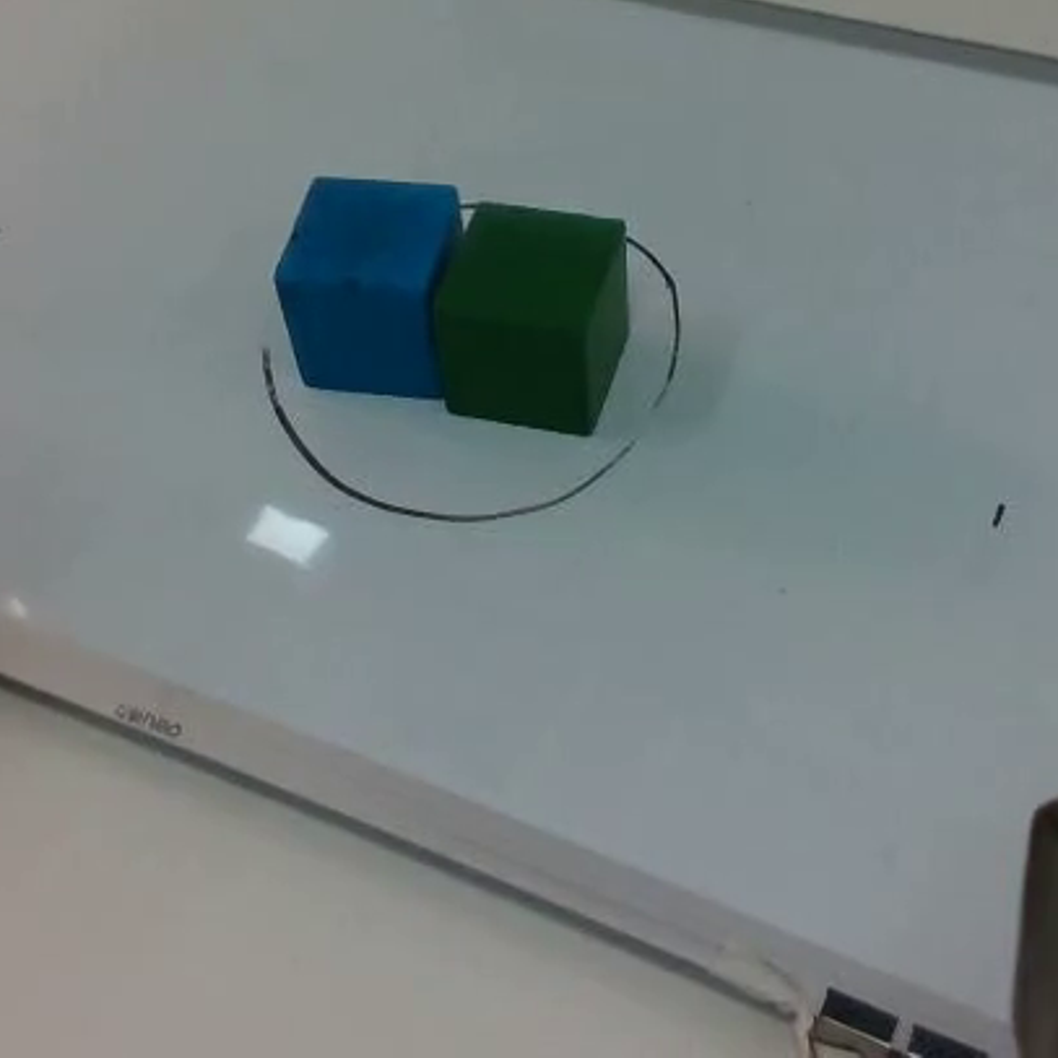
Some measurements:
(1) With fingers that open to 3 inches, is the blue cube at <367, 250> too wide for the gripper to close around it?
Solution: no
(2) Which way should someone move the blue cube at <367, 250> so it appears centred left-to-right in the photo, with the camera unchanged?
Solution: right
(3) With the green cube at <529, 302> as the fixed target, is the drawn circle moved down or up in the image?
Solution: up
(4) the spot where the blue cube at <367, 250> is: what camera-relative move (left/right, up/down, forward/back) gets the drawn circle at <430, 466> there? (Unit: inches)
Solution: left: 0.7 inches, then up: 2.6 inches, then back: 0.3 inches
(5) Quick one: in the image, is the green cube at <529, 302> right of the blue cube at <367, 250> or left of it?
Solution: right
